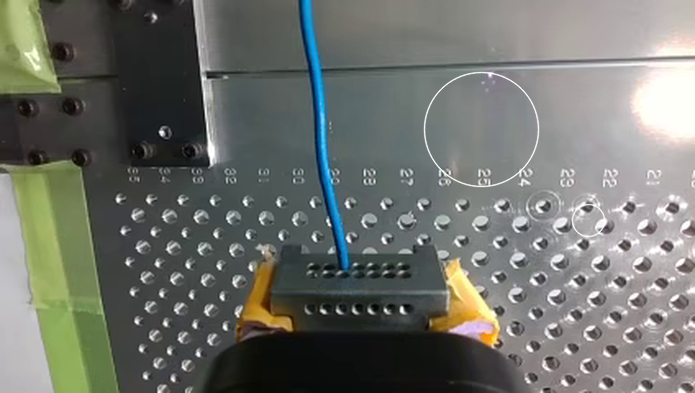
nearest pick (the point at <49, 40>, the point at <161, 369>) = point at <49, 40>
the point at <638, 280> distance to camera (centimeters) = 25.6
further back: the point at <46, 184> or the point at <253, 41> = point at <46, 184>
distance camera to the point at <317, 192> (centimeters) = 27.4
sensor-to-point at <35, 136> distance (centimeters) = 29.6
